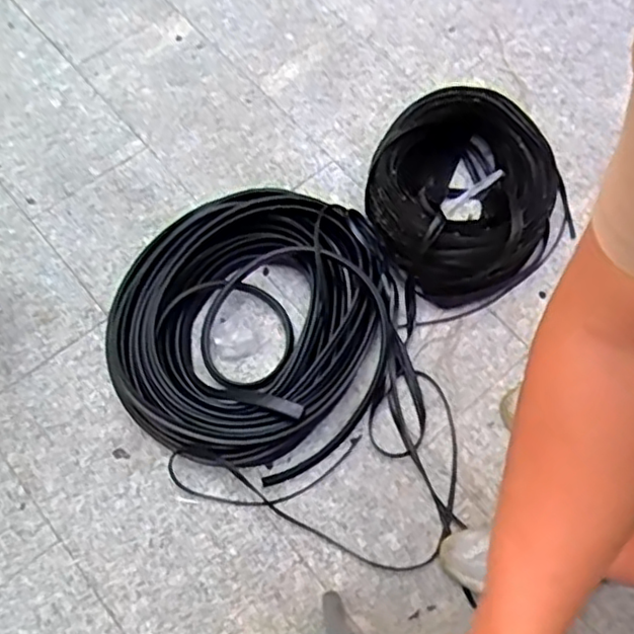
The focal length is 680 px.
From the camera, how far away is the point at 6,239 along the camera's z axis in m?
1.48

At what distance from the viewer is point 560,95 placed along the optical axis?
1.67m

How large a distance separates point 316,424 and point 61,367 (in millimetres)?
519

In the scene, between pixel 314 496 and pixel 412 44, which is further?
pixel 412 44

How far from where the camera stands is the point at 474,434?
1268mm

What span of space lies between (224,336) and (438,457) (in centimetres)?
47.0

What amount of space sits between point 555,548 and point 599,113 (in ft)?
4.85

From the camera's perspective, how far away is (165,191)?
1.56m

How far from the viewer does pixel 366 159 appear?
1.58 metres

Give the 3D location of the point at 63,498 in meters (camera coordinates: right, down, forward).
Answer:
(-0.457, 0.327, 1.219)

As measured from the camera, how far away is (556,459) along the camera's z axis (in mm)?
414

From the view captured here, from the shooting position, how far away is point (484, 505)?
1.21m

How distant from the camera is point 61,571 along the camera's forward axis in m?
1.16

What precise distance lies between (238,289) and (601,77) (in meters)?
1.10

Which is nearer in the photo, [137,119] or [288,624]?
[288,624]

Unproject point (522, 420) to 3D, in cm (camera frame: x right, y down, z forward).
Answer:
(12.9, 6.5, 42.6)

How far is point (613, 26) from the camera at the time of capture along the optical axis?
71.66 inches

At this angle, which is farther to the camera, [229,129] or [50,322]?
[229,129]

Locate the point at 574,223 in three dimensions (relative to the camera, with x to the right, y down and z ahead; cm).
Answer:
(57.6, -20.9, 151.1)

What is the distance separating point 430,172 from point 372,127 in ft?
0.78

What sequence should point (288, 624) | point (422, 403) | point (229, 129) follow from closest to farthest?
point (288, 624), point (422, 403), point (229, 129)

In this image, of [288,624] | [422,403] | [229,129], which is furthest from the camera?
[229,129]

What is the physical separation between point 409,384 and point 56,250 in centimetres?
80.5
